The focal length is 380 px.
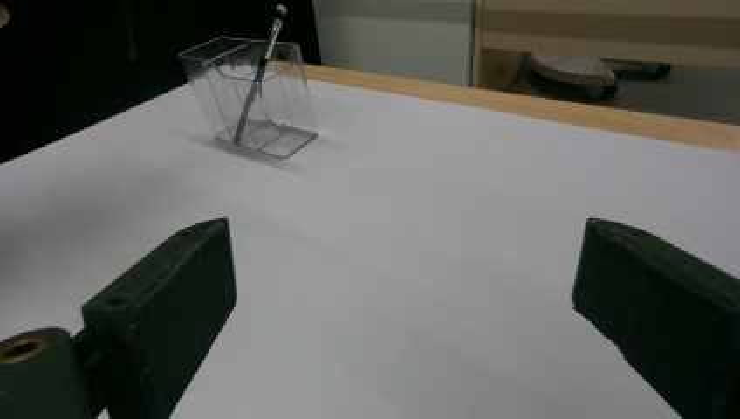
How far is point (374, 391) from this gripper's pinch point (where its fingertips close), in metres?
0.13

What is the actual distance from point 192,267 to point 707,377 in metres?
0.09

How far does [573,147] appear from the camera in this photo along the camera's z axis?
0.36 m

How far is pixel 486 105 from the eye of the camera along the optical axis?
48.2cm

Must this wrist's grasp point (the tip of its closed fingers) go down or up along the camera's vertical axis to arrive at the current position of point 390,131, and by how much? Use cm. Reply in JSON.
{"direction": "up", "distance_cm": 9.2}

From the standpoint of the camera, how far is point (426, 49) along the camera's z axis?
154.5 cm

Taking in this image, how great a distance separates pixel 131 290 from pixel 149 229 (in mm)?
315

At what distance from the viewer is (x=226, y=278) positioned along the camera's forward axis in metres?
0.09

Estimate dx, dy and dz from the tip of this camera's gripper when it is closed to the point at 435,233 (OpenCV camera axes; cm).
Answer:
(4.2, 1.2, 17.9)

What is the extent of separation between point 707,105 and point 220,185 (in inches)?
77.16

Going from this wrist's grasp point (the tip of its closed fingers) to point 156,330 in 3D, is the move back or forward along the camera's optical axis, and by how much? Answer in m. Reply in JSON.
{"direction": "back", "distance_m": 0.050}

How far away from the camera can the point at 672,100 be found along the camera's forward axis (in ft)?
5.26

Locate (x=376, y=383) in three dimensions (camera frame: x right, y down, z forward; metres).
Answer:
(0.004, 0.095, 0.207)

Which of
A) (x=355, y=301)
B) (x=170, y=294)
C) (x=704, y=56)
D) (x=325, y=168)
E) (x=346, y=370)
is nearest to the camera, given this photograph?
(x=170, y=294)

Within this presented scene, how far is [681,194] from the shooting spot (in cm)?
29.1

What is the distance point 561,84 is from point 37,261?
2045 millimetres

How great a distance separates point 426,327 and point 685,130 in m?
0.37

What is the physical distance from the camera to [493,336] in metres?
0.22

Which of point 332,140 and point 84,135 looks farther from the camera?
point 84,135

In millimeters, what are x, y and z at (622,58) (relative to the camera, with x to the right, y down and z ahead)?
(811, -483, 1207)

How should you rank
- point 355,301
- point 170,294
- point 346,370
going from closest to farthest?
1. point 170,294
2. point 346,370
3. point 355,301

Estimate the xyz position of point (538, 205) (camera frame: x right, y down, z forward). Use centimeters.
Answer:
(13.5, -0.3, 30.2)

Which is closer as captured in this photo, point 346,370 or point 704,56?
point 346,370

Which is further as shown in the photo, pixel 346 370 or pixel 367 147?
pixel 367 147

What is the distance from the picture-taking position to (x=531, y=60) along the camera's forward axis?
1845 millimetres

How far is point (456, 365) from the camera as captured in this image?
0.21m

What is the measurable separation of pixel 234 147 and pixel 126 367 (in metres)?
0.41
